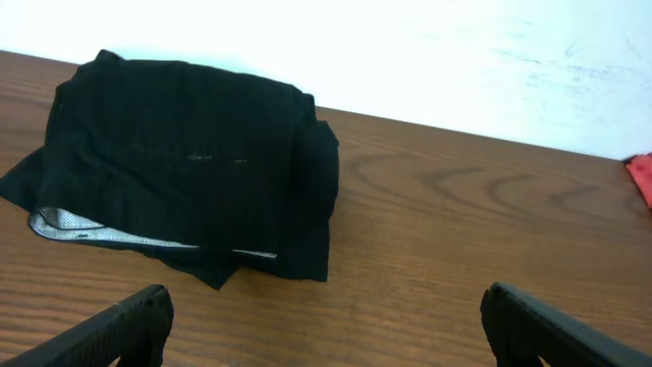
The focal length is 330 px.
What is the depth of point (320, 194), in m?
0.386
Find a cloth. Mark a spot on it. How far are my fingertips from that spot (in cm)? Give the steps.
Where the fingertips would meet: pixel (326, 301), depth ≈ 9.5 cm
Cloth: pixel (195, 153), depth ≈ 36.4 cm
Ahead = object depth − fingertip depth = 36.4 − 9.5 = 26.9 cm
Right of the fingertips ≈ -14.7 cm
Down from the fingertips ≈ -6.8 cm
Distance = √(ahead² + right² + down²) = √(26.9² + (-14.7)² + (-6.8)²) = 31.4 cm
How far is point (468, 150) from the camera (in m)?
0.505
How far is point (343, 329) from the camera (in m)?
0.335
